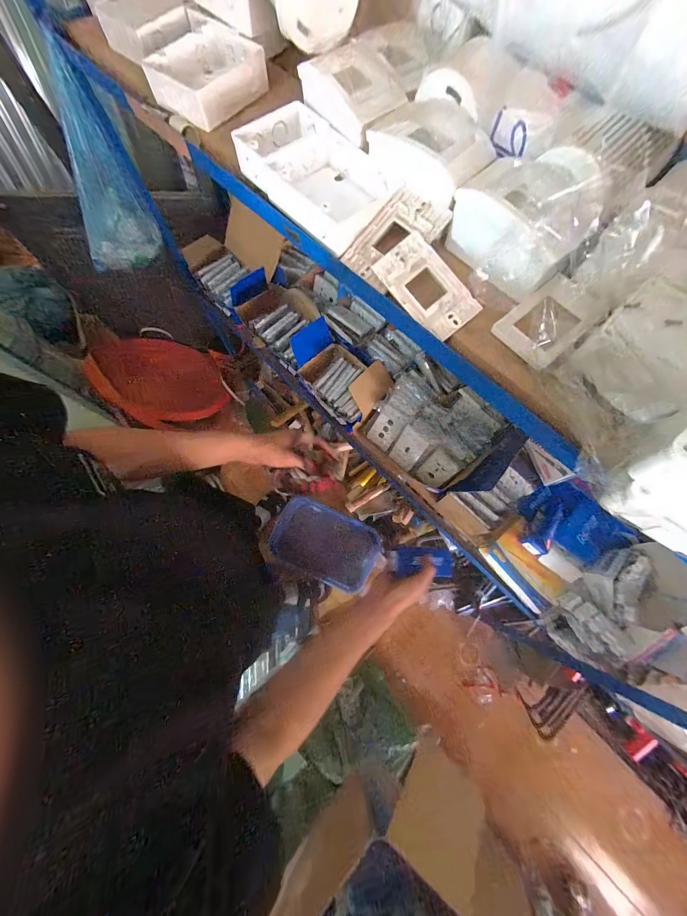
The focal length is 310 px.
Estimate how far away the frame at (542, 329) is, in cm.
33.0
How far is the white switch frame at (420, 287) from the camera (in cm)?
33.8
